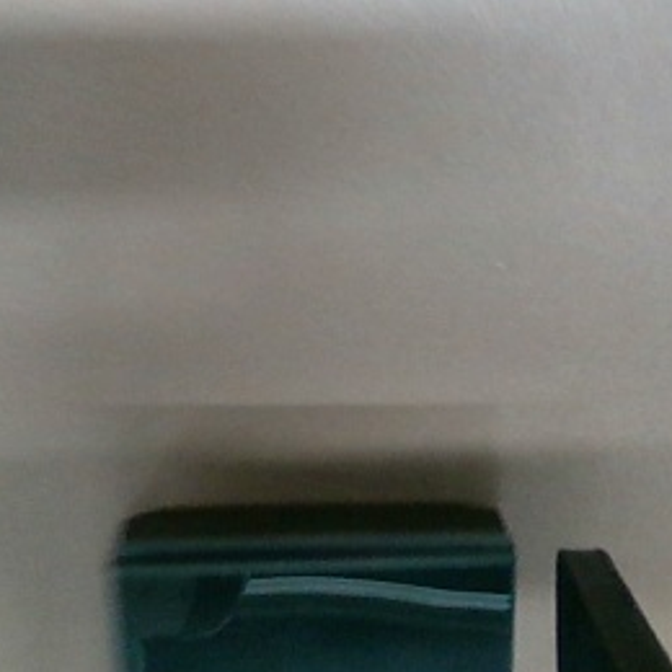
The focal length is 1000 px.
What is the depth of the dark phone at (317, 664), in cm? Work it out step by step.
Actual size ~ 6.8 cm
Edge pixels: (122, 664), (510, 664)
Size in the image = 510 - 122 = 388 px
Depth = focal length * actual size / size in the image = 1000 * 6.8 / 388 = 17.5 cm
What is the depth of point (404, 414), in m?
0.186
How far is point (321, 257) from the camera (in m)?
0.180
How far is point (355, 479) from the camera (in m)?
0.189
